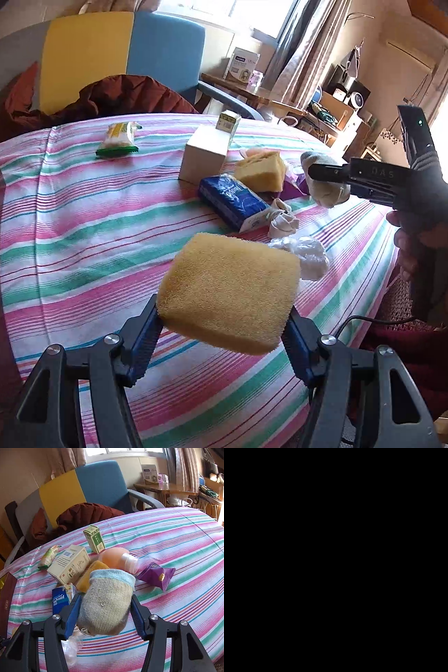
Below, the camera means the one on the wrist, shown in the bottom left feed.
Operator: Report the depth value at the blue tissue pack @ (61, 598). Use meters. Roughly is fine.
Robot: About 0.18 m
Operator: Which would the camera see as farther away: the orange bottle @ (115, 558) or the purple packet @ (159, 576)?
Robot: The orange bottle
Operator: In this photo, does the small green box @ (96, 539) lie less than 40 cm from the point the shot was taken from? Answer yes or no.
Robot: Yes
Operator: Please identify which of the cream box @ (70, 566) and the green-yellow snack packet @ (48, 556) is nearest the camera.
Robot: The cream box
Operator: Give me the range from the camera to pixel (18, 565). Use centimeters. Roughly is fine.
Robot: About 38 cm
